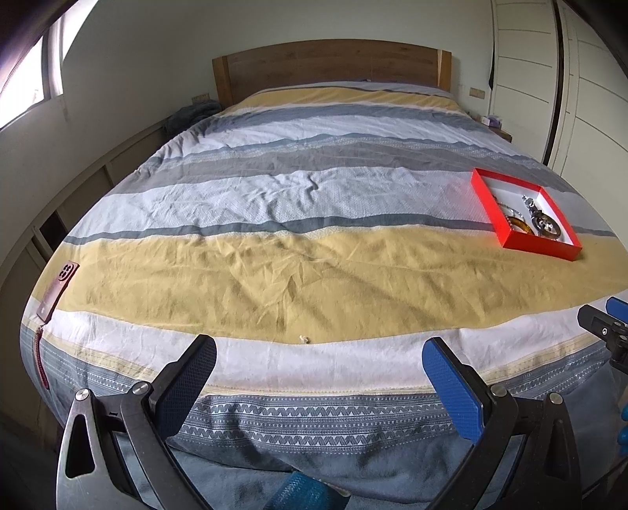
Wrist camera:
sensor-to-surface at column 247, row 201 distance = 40.6 centimeters
point-to-point distance the surface at column 318, row 277–the headboard at column 330, row 65 = 181.8 centimeters
nearest to cam (the headboard at column 330, row 65|the surface at column 318, row 277) = the surface at column 318, row 277
closer to viewer the surface at column 266, row 215 vs the surface at column 456, row 265 = the surface at column 456, row 265
estimated depth of the surface at column 485, row 91 = 132.2 centimeters
